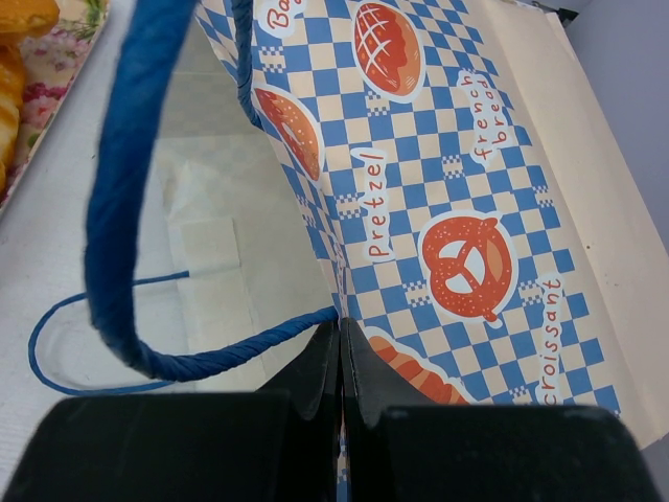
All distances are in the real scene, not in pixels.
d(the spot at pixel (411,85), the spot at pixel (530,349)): 0.147 meters
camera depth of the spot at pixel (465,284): 0.200 meters
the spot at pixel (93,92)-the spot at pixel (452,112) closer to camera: the spot at pixel (452,112)
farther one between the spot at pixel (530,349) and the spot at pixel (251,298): the spot at pixel (251,298)
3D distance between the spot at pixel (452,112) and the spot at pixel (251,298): 0.219 meters
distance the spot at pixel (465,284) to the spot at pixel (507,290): 0.025 meters
